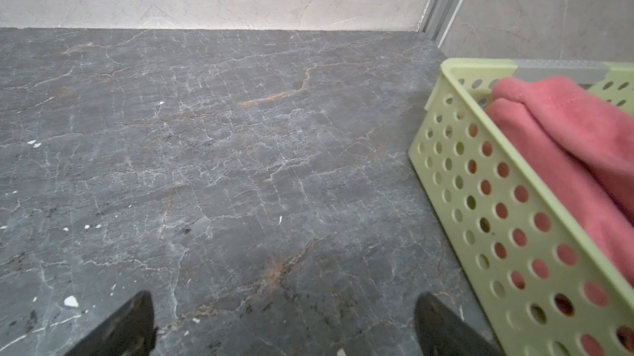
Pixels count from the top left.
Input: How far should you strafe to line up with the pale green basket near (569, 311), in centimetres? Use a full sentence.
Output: Lining my fingers up with the pale green basket near (569, 311) takes a sideways move of 12.7 cm to the right.
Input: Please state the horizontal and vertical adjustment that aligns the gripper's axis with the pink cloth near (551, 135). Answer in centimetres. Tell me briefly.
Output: Shift 14.4 cm to the right and 3.2 cm up.
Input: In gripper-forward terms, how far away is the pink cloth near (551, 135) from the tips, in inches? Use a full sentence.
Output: The axial distance from the jaws to the pink cloth near (551, 135) is 2.6 in.
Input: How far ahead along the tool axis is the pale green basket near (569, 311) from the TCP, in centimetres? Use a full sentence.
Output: Projected onto the approach axis, the distance from the fingertips to the pale green basket near (569, 311) comes to 1.2 cm.
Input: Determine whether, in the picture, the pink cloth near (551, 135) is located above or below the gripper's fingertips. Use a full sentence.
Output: In the picture, the pink cloth near (551, 135) is above the gripper's fingertips.
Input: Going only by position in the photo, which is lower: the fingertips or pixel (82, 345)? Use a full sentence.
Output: Pixel (82, 345) is lower in the photo.
